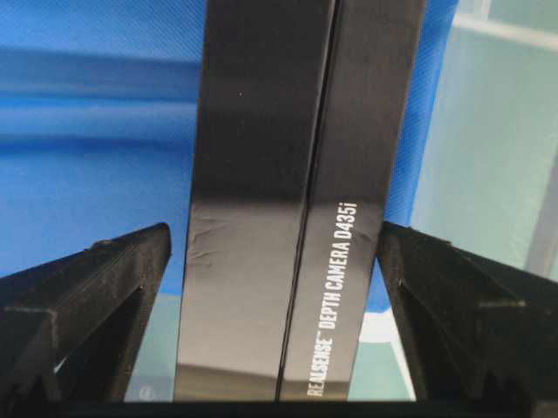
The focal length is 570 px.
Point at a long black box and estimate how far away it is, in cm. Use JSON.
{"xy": [375, 30], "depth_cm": 13.5}
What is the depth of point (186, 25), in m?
0.223
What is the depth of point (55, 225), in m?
0.250
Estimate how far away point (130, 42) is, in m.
0.225
